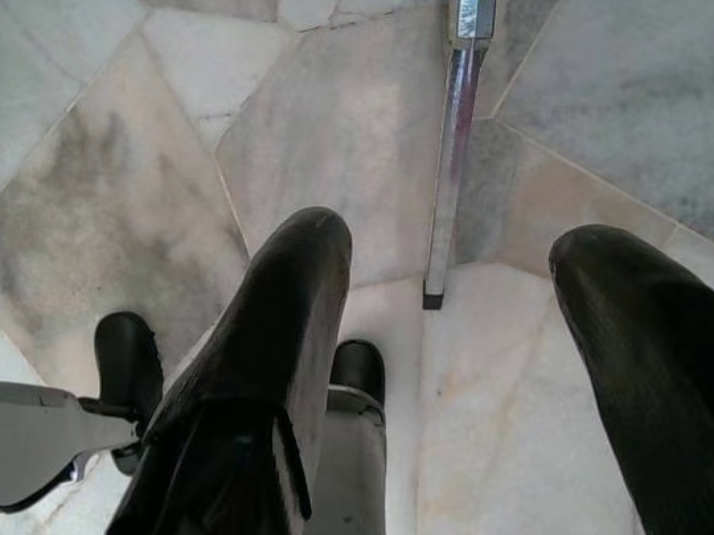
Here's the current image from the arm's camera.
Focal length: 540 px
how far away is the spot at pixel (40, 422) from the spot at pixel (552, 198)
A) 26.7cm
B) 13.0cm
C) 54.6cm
C
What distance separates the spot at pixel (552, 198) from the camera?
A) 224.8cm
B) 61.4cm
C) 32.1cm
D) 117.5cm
B
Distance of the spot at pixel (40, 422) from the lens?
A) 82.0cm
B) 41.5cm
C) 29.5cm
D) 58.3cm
B
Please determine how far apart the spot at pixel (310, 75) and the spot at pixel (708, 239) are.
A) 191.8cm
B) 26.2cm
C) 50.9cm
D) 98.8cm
C
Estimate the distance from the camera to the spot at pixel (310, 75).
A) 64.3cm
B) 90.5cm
A
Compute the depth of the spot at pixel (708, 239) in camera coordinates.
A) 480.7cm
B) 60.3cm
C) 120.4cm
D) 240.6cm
B
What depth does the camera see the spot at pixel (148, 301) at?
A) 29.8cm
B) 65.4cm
B
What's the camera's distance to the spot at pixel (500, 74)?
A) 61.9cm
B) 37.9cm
A
